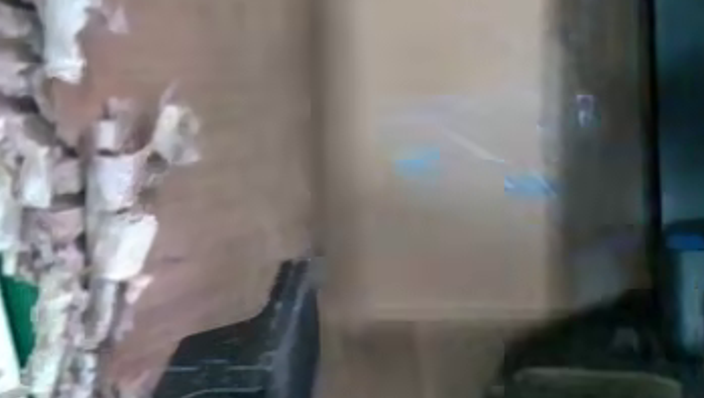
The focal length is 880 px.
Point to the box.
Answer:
[436, 75]

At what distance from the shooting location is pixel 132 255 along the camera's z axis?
0.414 feet

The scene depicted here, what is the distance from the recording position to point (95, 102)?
122 mm

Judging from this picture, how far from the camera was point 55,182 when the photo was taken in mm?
119

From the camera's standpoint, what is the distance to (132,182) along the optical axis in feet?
0.409

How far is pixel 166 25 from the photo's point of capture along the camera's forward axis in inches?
5.22

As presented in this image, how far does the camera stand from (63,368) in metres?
0.124

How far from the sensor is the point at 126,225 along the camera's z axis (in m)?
0.125

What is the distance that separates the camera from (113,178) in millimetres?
123
